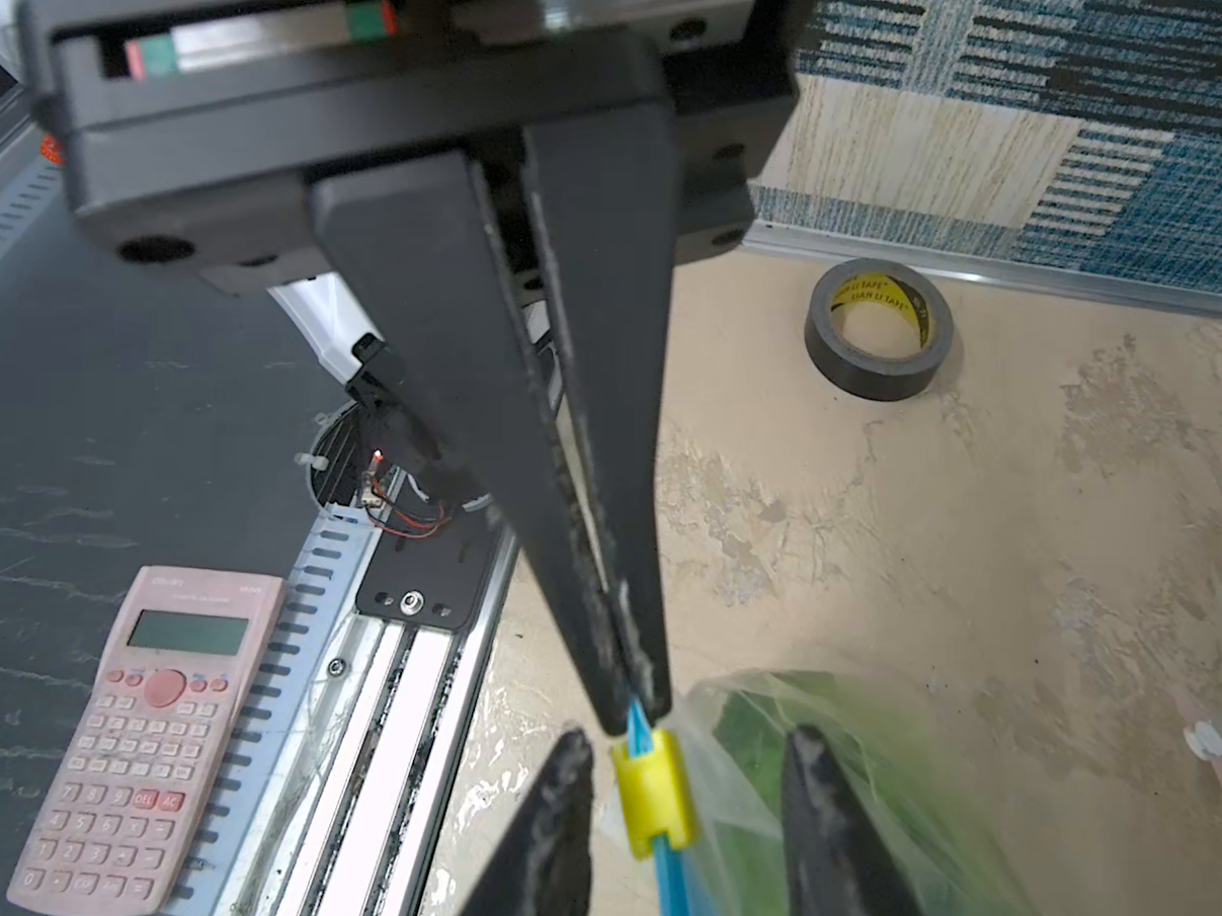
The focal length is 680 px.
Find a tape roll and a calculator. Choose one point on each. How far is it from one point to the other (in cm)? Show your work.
Tape roll: pixel (884, 379), depth: about 48.8 cm
Calculator: pixel (114, 825), depth: about 33.7 cm
Difference in the image plane: about 47.2 cm
Depth difference = 48.8 - 33.7 = 15.1 cm
Total distance = sqrt(difference in the image plane^2 + depth difference^2) = sqrt(47.2^2 + 15.1^2) = 49.6 cm
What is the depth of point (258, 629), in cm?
38.6
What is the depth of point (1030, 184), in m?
0.588
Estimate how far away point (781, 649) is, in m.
0.411
